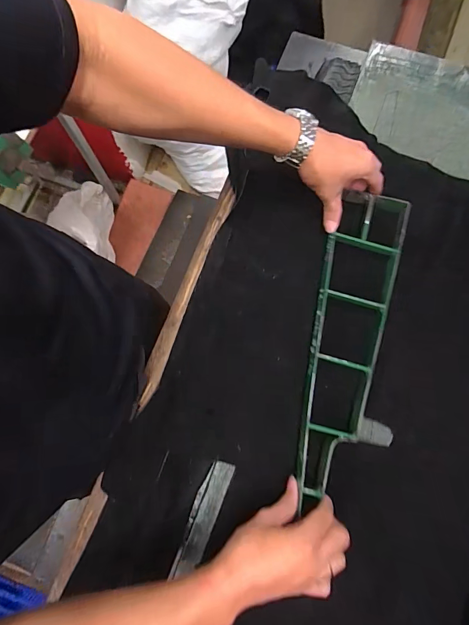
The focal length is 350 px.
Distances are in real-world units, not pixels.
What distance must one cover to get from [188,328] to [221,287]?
0.08m

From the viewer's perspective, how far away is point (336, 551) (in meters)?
0.37

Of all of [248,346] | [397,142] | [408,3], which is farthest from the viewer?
[408,3]

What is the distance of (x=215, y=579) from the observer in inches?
13.38

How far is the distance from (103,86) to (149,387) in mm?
351

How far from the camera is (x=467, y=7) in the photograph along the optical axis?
1.74 metres

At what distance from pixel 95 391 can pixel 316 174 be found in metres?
0.34

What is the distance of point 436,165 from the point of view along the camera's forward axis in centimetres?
54.2

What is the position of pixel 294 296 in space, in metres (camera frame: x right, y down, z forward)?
(0.086, -0.023, 0.507)

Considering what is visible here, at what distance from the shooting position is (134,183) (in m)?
1.57

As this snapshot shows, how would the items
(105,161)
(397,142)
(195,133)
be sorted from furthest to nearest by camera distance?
1. (105,161)
2. (397,142)
3. (195,133)

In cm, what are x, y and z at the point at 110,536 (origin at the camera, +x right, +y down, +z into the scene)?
(-15.4, 27.9, 43.8)

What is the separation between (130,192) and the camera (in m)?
1.52

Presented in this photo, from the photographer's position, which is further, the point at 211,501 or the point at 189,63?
the point at 211,501

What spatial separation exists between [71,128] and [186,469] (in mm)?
1265

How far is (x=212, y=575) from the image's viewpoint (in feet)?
1.13

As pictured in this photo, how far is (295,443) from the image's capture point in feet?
1.44

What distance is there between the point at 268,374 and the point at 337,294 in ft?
0.47

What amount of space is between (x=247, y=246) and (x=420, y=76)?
0.41 metres

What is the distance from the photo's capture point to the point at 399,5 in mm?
1731

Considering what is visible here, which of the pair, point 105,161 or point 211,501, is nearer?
point 211,501

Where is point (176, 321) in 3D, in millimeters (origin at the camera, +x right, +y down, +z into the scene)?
(-85, 13, 514)
